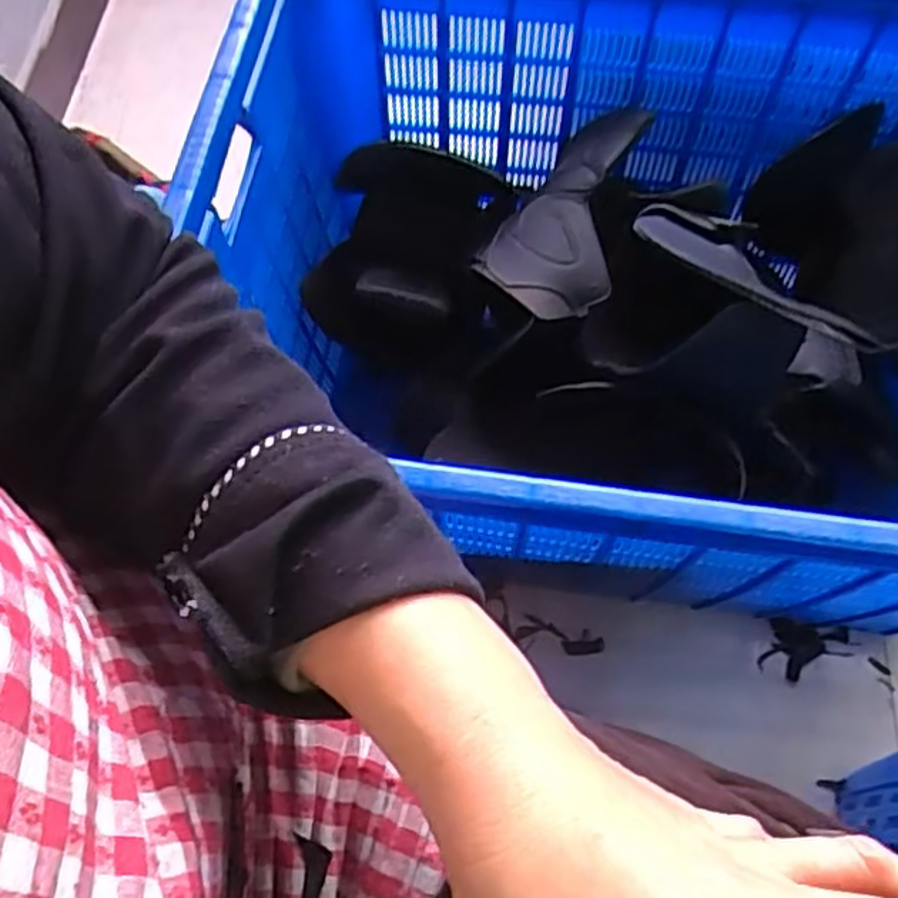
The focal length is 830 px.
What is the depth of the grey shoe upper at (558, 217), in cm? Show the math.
Edges: (650, 114), (509, 296)
True size ≈ 20.2 cm
Size in the image = sqrt((650 - 509)^2 + (296 - 114)^2) = 230 px
Distance = focal length * true size / size in the image = 830 * 20.2 / 230 = 72.9 cm
